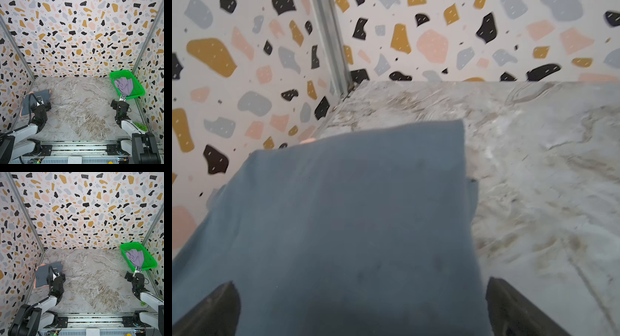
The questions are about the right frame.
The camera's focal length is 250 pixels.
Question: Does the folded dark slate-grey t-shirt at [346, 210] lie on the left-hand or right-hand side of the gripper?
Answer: With the gripper as reference, the folded dark slate-grey t-shirt at [346, 210] sits to the left.

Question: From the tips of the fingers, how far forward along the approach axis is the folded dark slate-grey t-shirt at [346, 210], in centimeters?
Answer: Depth-wise, along the approach, the folded dark slate-grey t-shirt at [346, 210] lies in front of the fingers by 8.7 centimeters.

